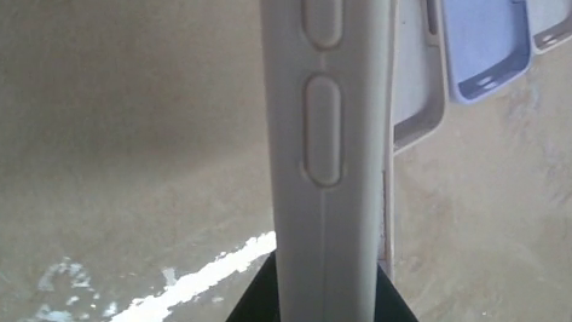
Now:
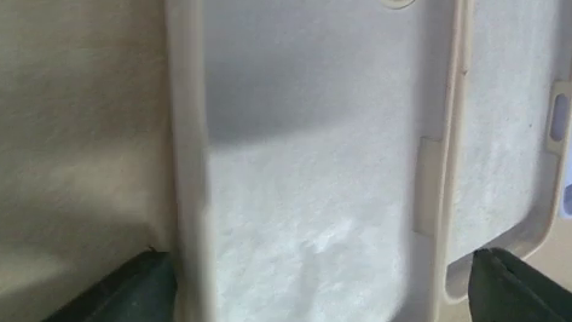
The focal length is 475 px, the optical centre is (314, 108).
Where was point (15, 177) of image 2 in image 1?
out of view
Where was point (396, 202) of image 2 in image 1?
hidden
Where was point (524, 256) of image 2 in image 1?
[420, 137]
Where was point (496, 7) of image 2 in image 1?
out of view
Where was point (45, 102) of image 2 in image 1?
out of view
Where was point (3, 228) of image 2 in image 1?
out of view
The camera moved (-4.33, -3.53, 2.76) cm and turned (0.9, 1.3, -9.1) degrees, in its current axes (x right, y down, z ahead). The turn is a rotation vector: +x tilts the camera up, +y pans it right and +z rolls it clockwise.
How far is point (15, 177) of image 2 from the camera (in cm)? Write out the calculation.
Match in image 1: out of view, so can't triangulate
Depth ≈ 7.8 cm
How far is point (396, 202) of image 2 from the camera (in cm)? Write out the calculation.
Match in image 1: hidden, so can't triangulate
Depth ≈ 14.4 cm
